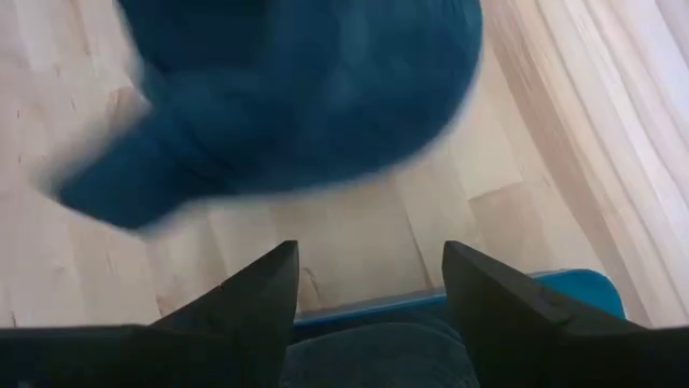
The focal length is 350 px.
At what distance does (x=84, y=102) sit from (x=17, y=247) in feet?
0.378

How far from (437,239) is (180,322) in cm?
21.9

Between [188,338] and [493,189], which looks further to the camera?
[493,189]

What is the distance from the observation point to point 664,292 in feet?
0.828

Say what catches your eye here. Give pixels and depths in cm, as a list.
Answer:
- desk [355,233]: 25.4 cm

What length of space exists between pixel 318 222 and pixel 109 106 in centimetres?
18.4

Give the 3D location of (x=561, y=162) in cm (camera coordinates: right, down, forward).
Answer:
(16.6, -2.6, 26.5)

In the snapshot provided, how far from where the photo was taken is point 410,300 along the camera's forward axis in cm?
23.5

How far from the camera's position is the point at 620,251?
0.256 metres

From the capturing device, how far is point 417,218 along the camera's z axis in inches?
10.10

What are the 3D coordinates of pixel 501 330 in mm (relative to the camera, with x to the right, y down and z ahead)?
(34, 29, 76)

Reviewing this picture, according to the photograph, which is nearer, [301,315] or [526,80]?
[301,315]

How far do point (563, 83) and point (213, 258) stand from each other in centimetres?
30.0

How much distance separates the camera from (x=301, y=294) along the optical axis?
0.247 m

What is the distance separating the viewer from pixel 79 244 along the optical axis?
0.818 feet

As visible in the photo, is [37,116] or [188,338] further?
[37,116]

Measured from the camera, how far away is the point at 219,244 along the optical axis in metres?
0.251

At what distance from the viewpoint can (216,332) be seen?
0.054m
